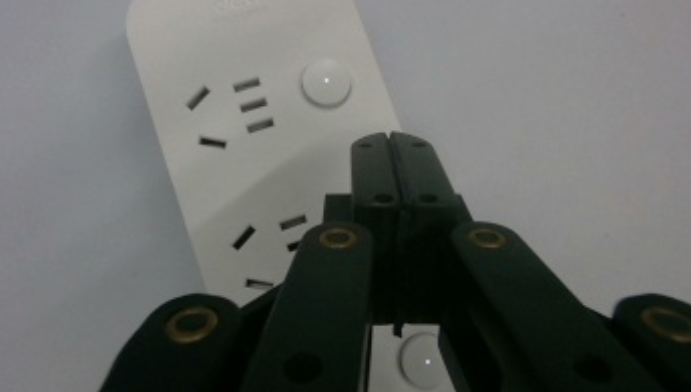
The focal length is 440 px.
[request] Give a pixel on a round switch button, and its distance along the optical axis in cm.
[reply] column 328, row 83, 12.9 centimeters
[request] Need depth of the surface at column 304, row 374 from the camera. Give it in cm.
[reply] In camera coordinates, the surface at column 304, row 374 has a depth of 5.4 centimeters.
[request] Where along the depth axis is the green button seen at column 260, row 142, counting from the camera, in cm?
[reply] This image doesn't seem to have a green button in it.
